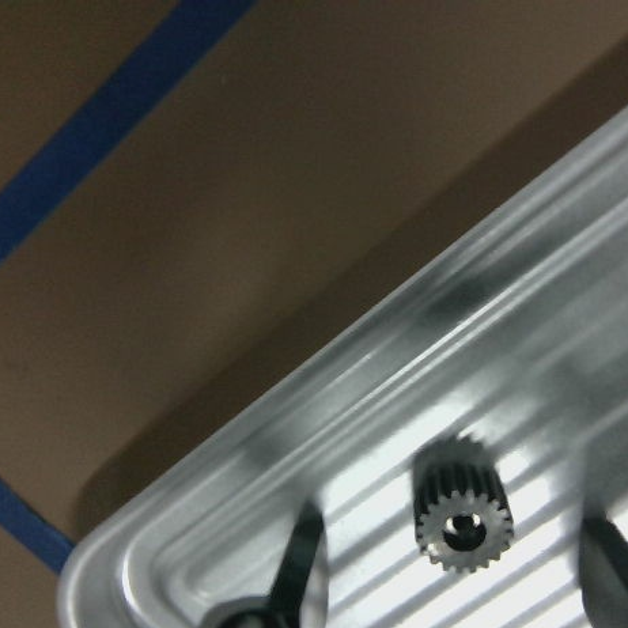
Which is nearer the gripper: the small dark toothed bearing gear at column 464, row 526, or the ribbed metal tray at column 627, row 332? -> the small dark toothed bearing gear
